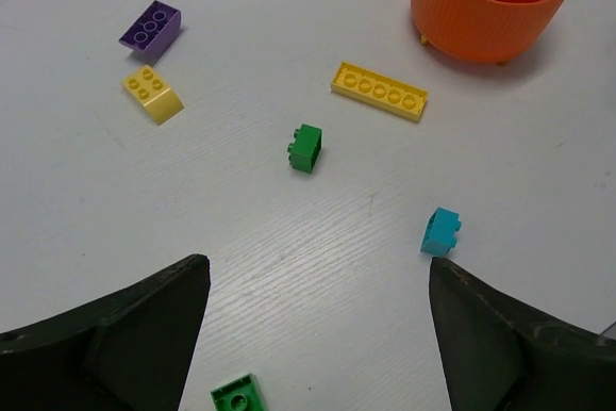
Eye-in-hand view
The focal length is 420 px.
In the real world, how wide is the purple brick at column 154, row 31? (Unit: centimeters)
Answer: 4.0 centimetres
Along its longest axis, how long is the yellow brick at column 355, row 82? (Unit: centimeters)
Answer: 9.4 centimetres
Which is closer: the orange bowl at column 481, row 10, the yellow brick at column 355, row 82?
Answer: The orange bowl
In three-dimensional space, how far apart are the yellow brick at column 355, row 82 and the purple brick at column 154, row 31? (Unit: centimeters)
Answer: 21.4 centimetres
